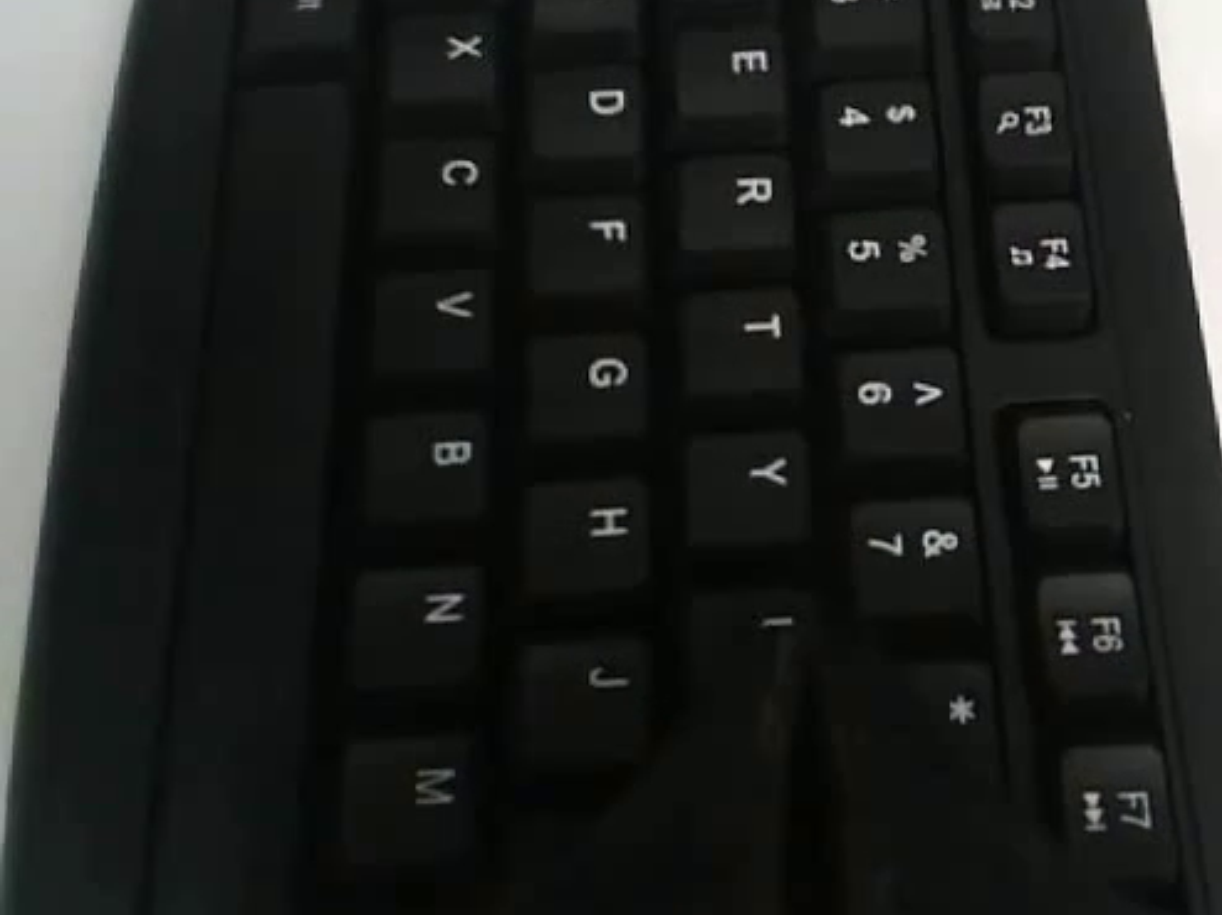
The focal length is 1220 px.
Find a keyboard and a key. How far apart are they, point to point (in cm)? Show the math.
Keyboard: at (602, 283), depth ≈ 15.2 cm
Key: at (414, 641), depth ≈ 13.8 cm
Difference across the image ≈ 4.6 cm
Depth difference = 15.2 - 13.8 = 1.4 cm
Straight-line distance = √(difference across the image² + depth difference²) = √(4.6² + 1.4²) = 4.8 cm
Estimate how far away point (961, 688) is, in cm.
13.5
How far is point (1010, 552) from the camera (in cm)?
14.2
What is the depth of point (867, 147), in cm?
15.6
